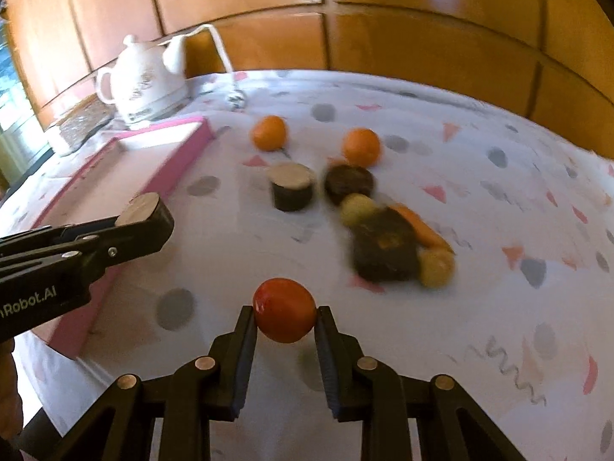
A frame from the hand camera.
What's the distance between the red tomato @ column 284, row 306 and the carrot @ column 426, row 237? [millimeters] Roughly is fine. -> 120mm.
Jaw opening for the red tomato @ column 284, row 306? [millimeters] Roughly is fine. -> 27mm.
